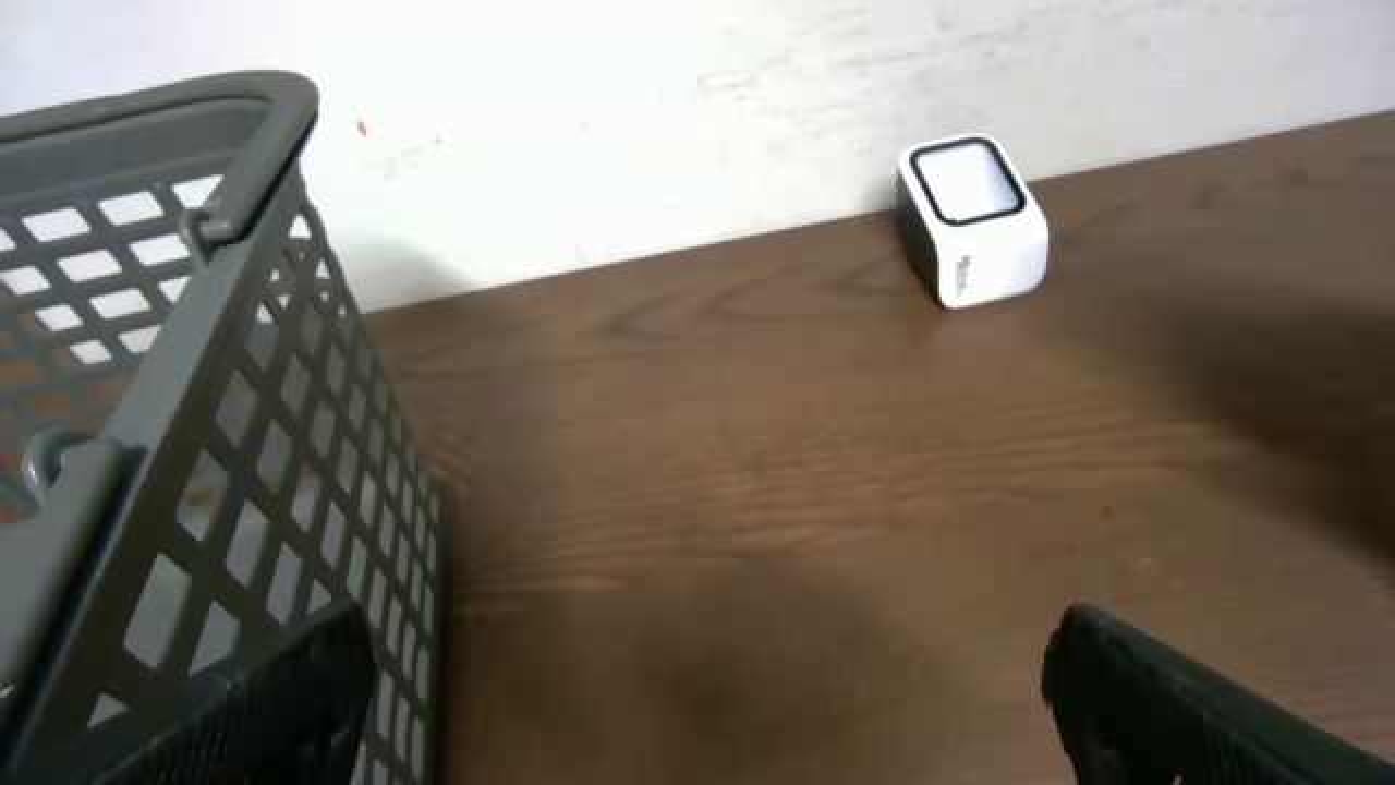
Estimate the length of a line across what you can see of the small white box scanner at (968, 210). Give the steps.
True size ≈ 13.8 cm
Opposite edges: (950, 137), (991, 300)
Size in pixels = √((991 − 950)² + (300 − 137)²) = 168 px
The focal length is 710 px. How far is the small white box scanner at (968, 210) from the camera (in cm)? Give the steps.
Depth = focal length × true size / size in pixels = 710 × 13.8 / 168 = 58.3 cm
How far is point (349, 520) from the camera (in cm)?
28.6
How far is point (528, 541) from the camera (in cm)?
45.8
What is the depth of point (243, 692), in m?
0.075
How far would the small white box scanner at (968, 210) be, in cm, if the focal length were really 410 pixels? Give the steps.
Depth = focal length × true size / size in pixels = 410 × 13.8 / 168 = 33.7 cm
